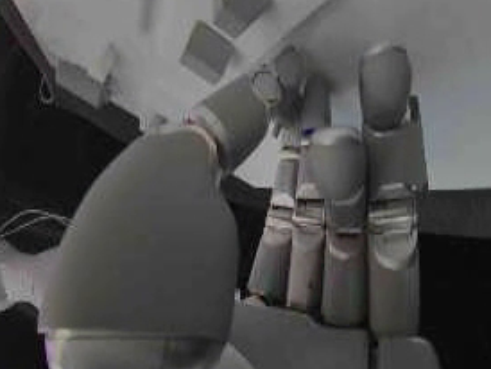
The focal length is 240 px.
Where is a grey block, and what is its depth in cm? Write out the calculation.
Location: (206, 54)
Edge pixels: (189, 41), (227, 64)
Size in the image = sqrt((227 - 189)^2 + (64 - 41)^2) = 44 px
Physical size: about 2.0 cm
Depth = focal length * physical size / size in the image = 240 * 2.0 / 44 = 10.9 cm
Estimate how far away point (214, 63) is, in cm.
11.0
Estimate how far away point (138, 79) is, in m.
0.22
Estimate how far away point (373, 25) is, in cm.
8.3
